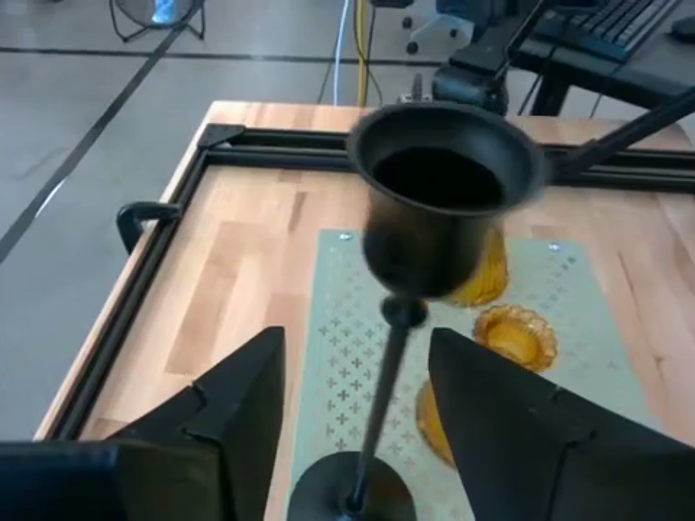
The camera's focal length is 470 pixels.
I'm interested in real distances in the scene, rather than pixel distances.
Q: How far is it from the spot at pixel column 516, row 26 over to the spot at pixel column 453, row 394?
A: The distance from the spot at pixel column 516, row 26 to the spot at pixel column 453, row 394 is 68.8 centimetres.
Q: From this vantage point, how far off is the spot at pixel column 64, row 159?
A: From the viewpoint of this photo, the spot at pixel column 64, row 159 is 193.7 centimetres away.
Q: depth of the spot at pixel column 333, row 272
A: Along the camera's viewing axis, the spot at pixel column 333, row 272 is 51.5 centimetres out.
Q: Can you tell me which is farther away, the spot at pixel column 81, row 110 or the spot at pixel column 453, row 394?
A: Looking at the spot at pixel column 81, row 110 and the spot at pixel column 453, row 394, the one further back is the spot at pixel column 81, row 110.
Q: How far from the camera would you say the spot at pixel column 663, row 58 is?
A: From the look of it, the spot at pixel column 663, row 58 is 71.8 centimetres from the camera.
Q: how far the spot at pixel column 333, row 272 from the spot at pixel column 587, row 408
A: A string stretched from the spot at pixel column 333, row 272 to the spot at pixel column 587, row 408 would measure 44.8 centimetres.
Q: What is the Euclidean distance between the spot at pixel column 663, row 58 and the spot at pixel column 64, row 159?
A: A string stretched from the spot at pixel column 663, row 58 to the spot at pixel column 64, row 159 would measure 208.8 centimetres.
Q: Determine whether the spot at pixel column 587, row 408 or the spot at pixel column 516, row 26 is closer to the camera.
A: From the camera's viewpoint, the closer of the spot at pixel column 587, row 408 and the spot at pixel column 516, row 26 is the spot at pixel column 587, row 408.
